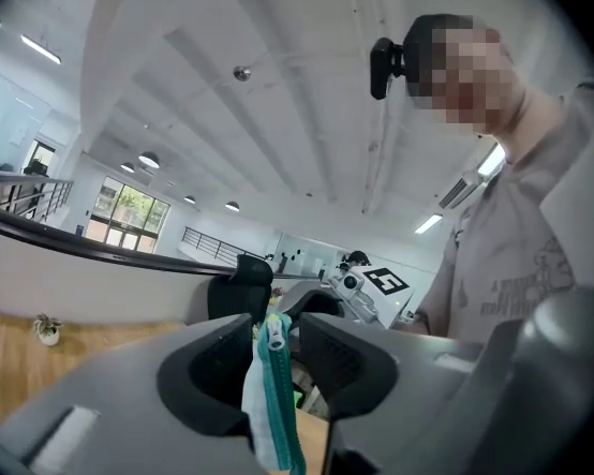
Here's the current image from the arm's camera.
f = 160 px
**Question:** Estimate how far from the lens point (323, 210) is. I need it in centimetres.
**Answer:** 596.0

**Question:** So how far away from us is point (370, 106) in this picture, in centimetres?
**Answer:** 205.1

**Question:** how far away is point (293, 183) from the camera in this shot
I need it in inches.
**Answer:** 214.7

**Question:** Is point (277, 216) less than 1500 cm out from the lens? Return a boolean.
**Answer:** true

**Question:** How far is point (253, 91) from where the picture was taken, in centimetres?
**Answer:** 230.2

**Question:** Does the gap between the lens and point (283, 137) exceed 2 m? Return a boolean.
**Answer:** true

